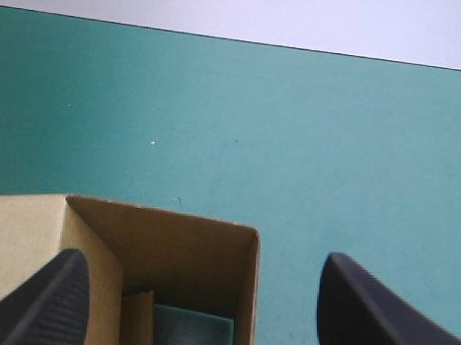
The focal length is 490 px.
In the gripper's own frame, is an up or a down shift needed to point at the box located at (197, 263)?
down
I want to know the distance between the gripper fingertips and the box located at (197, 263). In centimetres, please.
20.3cm
